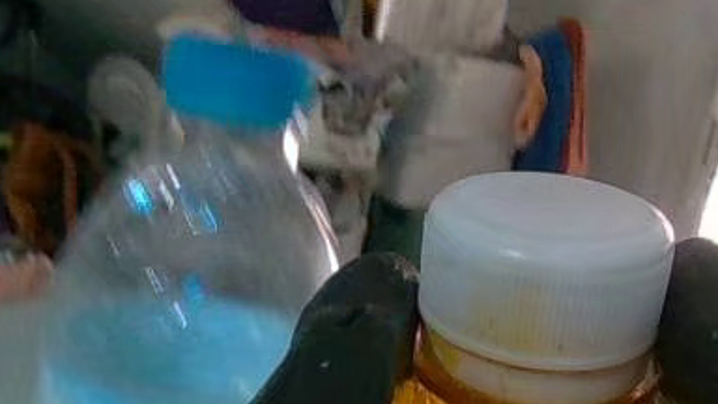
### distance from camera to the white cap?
~0.074 meters

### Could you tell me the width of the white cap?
~0.026 meters

